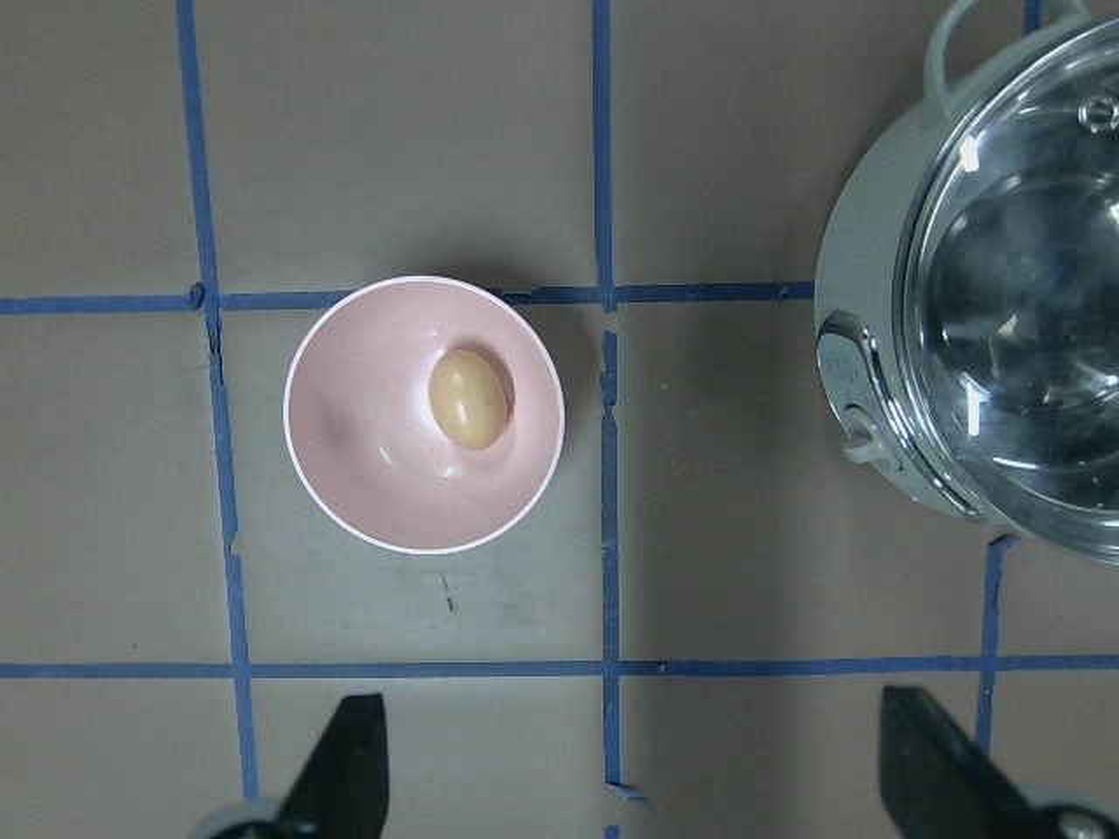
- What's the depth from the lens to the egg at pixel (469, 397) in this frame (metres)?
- ~0.459 m
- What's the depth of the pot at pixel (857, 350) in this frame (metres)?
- ~0.385 m
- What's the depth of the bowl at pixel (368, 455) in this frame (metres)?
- ~0.484 m
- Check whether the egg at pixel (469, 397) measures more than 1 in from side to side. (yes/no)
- Yes
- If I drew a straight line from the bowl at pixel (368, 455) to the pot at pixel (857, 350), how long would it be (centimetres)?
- ~28.1 cm
